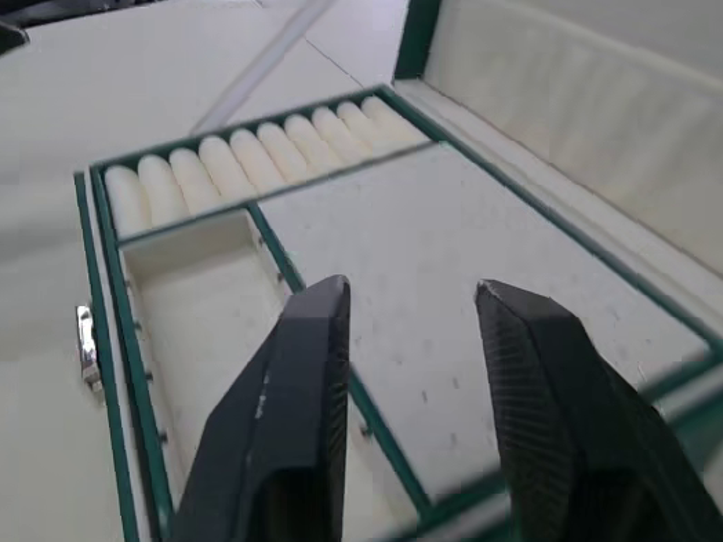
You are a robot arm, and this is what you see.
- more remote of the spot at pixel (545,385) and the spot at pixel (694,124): The spot at pixel (694,124).
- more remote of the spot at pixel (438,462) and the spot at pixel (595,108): The spot at pixel (595,108).
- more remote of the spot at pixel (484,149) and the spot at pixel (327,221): The spot at pixel (484,149).
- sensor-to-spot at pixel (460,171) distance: 8.8 inches.
